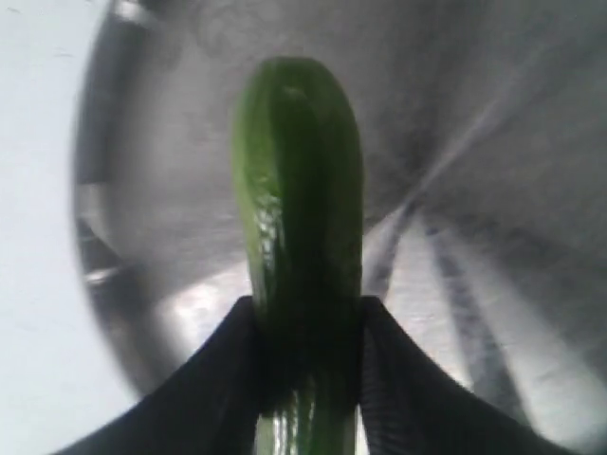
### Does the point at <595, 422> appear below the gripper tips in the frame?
Yes.

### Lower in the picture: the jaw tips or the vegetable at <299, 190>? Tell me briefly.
In the picture, the jaw tips appear lower than the vegetable at <299, 190>.

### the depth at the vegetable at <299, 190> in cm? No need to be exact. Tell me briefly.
It's about 9 cm away.

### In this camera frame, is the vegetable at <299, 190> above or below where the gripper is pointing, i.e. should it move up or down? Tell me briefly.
That's a move up.

